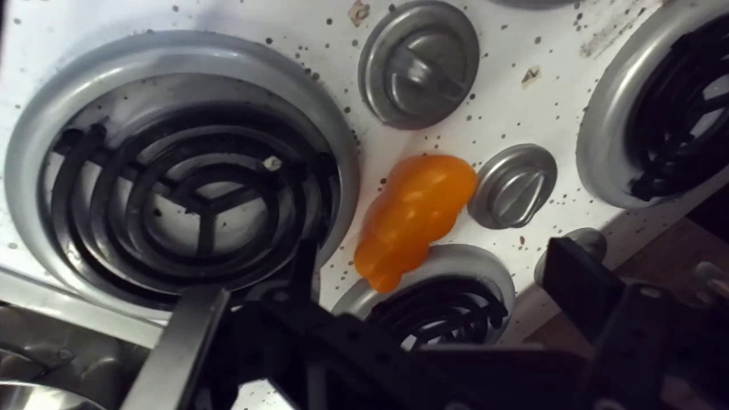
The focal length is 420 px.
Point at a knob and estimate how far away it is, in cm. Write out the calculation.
Position in the image: (516, 186)
Edges: (480, 224), (544, 148)
Size in the image = sqrt((544 - 480)^2 + (224 - 148)^2) = 99 px
Real size: about 5.3 cm
Depth = focal length * real size / size in the image = 420 * 5.3 / 99 = 22.5 cm
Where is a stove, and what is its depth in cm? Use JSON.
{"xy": [526, 111], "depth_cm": 20.9}
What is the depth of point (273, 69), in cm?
15.4
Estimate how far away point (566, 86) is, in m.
0.21
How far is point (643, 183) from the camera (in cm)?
24.9
